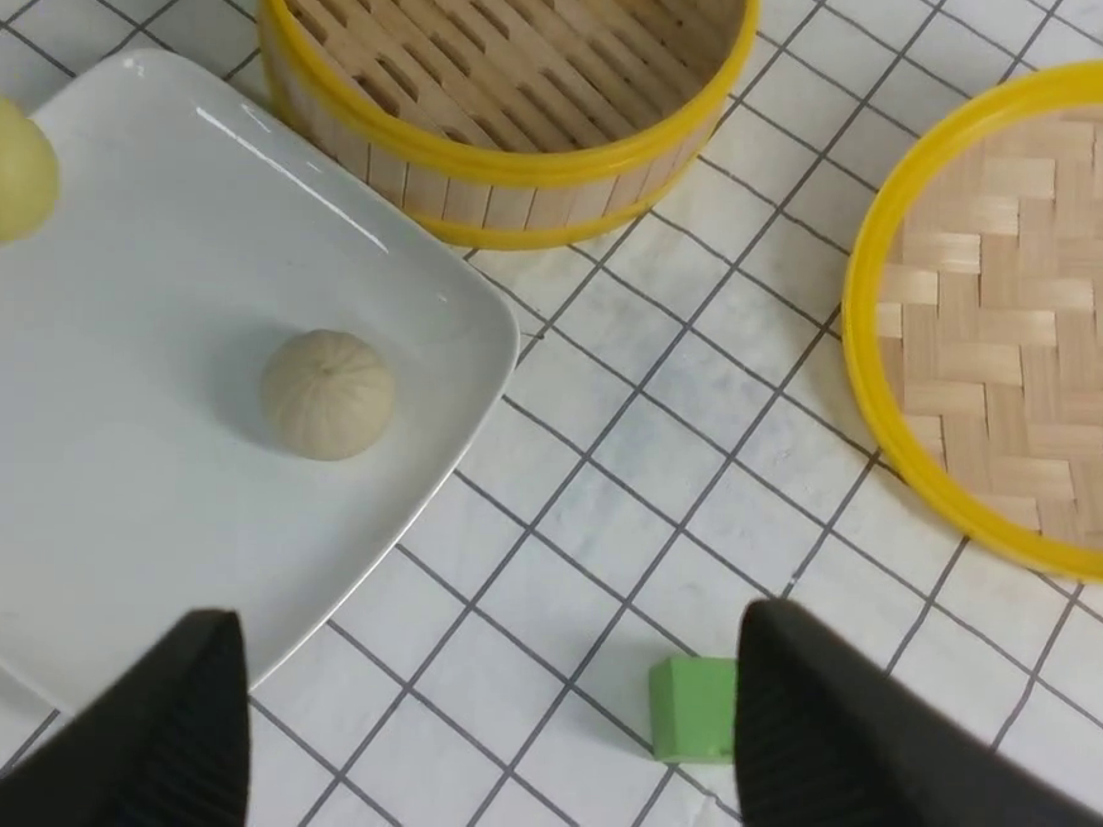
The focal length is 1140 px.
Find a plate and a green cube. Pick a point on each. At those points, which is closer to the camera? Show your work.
Plate: at (22, 436), depth ≈ 46.1 cm
Green cube: at (691, 679), depth ≈ 41.1 cm
Depths: 41.1 < 46.1
Closer to the camera: green cube
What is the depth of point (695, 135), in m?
0.494
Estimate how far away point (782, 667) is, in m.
0.102
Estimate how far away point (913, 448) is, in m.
0.468
